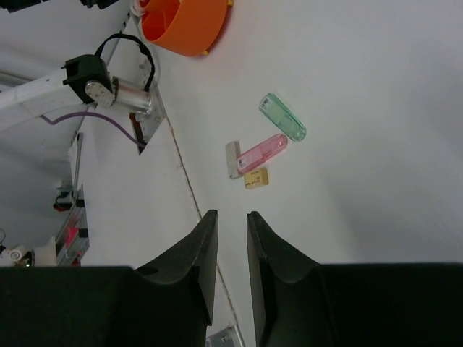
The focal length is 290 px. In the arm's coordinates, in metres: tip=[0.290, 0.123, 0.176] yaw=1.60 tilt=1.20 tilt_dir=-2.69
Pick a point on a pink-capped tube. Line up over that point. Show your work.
Pink-capped tube: pixel (253, 158)
Going straight down, the gripper lands at: (375, 220)
Gap right in the image ≈ -0.150 m
Gap up in the image ≈ 0.086 m
Image right, in the arm's axes = (cos(yaw), sin(yaw)) = (cos(1.60), sin(1.60)) = (-0.029, 1.000)
Image up, in the arm's axes = (-sin(yaw), cos(yaw)) = (-1.000, -0.029)
Move = gap right * image right + gap up * image up = -0.150 * (-0.029, 1.000) + 0.086 * (-1.000, -0.029) = (-0.082, -0.152) m
Goal = tip + move = (0.290, 0.123) + (-0.082, -0.152) = (0.208, -0.029) m
Distance to move = sqrt((-0.082)^2 + (-0.152)^2) = 0.173 m
Lined up to begin with (within 0.02 m)? 0.173 >= 0.02, so no
